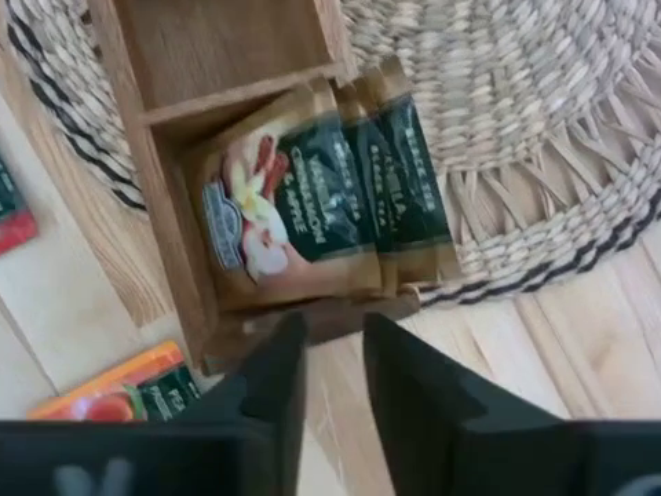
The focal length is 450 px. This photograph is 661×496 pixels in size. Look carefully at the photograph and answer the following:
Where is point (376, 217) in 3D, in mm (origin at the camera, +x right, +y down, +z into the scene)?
(13, -9, 134)

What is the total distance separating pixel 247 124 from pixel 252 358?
9.6 cm

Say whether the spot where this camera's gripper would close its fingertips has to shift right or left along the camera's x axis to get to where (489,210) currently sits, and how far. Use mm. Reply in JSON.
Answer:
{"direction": "right", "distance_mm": 72}

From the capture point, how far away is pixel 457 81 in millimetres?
207

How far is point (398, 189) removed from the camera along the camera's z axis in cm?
13.0

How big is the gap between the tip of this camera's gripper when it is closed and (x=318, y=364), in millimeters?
100

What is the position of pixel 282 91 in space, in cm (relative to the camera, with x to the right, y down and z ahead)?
(-1.6, -5.1, 14.6)

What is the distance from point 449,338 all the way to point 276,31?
156 mm

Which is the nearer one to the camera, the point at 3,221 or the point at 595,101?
the point at 3,221

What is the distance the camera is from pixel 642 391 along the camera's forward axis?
0.230 metres

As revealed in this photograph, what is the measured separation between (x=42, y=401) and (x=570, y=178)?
0.851 feet

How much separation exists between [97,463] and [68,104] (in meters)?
0.189

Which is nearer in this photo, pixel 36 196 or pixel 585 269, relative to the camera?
pixel 36 196

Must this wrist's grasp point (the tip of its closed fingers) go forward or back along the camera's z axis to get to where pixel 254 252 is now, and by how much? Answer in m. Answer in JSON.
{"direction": "forward", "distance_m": 0.041}

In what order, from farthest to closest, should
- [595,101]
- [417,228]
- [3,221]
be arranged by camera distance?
1. [595,101]
2. [3,221]
3. [417,228]

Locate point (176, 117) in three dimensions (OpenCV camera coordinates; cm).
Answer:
(-4.9, -4.2, 13.9)

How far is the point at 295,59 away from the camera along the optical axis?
0.178 m

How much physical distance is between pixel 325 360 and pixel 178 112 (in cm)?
12.4

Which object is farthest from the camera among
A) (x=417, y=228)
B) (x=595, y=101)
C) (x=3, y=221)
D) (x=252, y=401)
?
(x=595, y=101)

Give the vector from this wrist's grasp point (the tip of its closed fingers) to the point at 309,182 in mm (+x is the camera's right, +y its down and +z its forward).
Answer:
(-8, -39, 28)

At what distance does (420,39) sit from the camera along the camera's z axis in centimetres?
20.4

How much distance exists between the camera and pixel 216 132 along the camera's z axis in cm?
15.9

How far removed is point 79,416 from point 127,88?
13.8 cm

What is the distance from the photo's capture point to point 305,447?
0.202m

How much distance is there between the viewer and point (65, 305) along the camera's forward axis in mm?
184

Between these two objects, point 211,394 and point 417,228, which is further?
point 417,228

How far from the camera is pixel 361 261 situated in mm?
134
